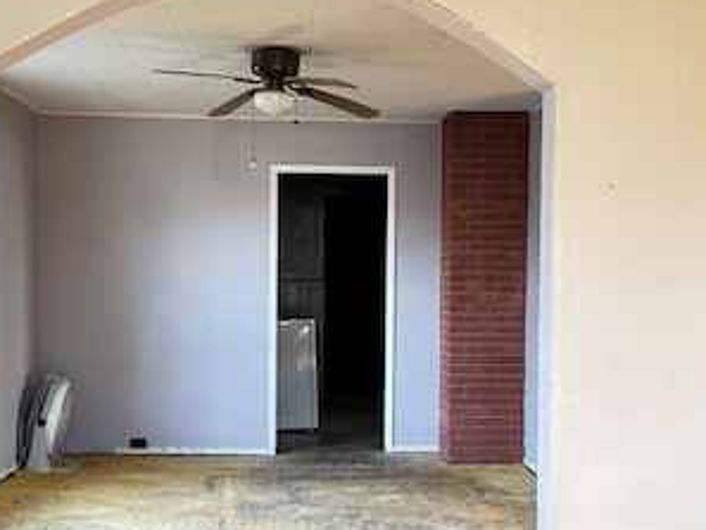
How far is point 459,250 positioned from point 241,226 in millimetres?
1765

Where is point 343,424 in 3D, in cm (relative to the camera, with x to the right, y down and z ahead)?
(-9, 158, 945)

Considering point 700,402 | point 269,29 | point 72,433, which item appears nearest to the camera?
point 700,402

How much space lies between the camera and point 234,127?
773cm

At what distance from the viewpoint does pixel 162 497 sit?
611 cm

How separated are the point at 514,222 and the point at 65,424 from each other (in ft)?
12.2

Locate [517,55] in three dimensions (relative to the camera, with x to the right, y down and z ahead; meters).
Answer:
(0.48, -0.61, 2.85)

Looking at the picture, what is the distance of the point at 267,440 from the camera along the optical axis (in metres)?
7.70

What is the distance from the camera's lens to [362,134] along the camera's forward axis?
785 cm

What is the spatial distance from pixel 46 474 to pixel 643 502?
5.01 metres

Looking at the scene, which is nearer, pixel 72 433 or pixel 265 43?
pixel 265 43

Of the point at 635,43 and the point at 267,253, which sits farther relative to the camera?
the point at 267,253

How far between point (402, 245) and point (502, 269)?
3.01ft

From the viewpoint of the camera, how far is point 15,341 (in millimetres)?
6904

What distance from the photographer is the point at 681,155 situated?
9.39ft

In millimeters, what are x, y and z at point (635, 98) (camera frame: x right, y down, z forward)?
(833, -488, 2858)

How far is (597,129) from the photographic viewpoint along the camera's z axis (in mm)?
2855

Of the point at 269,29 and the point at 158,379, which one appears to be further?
the point at 158,379

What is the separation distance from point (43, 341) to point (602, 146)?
19.0 ft

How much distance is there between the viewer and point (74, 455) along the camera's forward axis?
747 centimetres

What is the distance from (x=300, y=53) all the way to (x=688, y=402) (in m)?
3.28

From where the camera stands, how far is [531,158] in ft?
24.4

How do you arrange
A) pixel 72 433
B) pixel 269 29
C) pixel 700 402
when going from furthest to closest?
pixel 72 433 > pixel 269 29 > pixel 700 402
